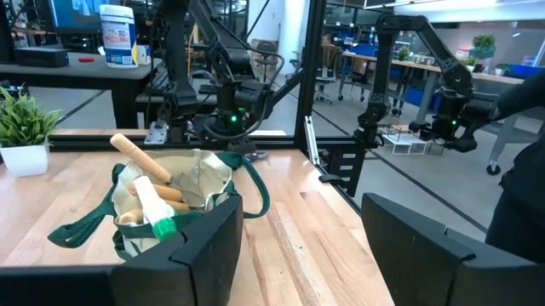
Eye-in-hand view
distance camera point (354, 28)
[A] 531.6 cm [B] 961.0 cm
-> [A]
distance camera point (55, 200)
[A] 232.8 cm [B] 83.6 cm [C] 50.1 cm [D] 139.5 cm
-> [C]
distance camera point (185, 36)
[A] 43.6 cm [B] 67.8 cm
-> [B]
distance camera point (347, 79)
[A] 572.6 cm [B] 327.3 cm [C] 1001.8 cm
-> [A]
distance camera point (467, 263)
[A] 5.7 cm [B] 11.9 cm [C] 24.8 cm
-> [A]
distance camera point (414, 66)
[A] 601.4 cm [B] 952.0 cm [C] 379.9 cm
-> [C]
